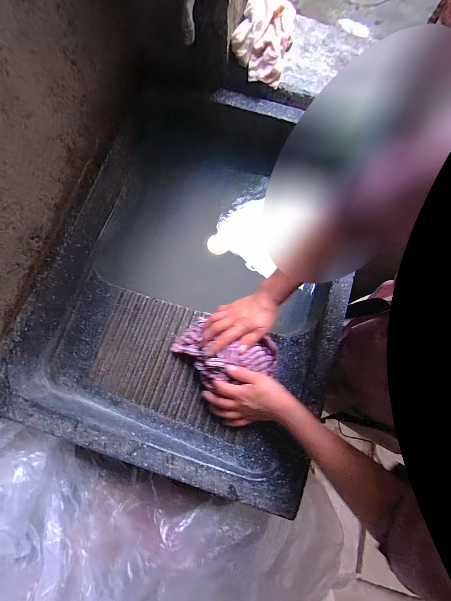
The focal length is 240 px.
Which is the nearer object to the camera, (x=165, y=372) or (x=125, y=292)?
(x=165, y=372)

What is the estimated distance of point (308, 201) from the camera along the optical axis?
0.781 metres

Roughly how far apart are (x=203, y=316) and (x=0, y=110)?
42.2 cm

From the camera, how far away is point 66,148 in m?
0.470

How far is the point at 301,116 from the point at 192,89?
24.8cm

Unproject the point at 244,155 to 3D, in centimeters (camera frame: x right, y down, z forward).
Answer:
(4.6, -38.1, 69.9)

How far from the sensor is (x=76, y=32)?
43.4 centimetres

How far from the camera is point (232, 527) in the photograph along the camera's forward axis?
1.321 ft

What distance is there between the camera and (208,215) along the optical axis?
0.784 metres

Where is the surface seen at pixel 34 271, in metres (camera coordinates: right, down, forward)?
(-0.361, -0.050, 0.446)

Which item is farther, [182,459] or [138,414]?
[138,414]

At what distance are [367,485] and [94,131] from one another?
762 mm

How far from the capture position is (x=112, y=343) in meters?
0.505

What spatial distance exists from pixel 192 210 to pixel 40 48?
1.392ft

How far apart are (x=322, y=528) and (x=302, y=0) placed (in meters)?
3.064

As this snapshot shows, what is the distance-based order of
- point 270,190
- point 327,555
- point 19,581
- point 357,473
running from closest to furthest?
point 357,473
point 19,581
point 327,555
point 270,190

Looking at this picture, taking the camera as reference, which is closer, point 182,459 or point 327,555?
point 182,459

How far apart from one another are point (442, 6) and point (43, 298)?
8.675 ft

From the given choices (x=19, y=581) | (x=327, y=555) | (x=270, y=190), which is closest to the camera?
(x=19, y=581)

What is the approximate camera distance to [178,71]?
551mm

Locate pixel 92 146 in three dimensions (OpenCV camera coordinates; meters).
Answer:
(-0.282, -0.315, 0.530)

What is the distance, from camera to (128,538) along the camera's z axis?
37.7cm

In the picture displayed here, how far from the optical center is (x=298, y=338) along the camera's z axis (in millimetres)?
467
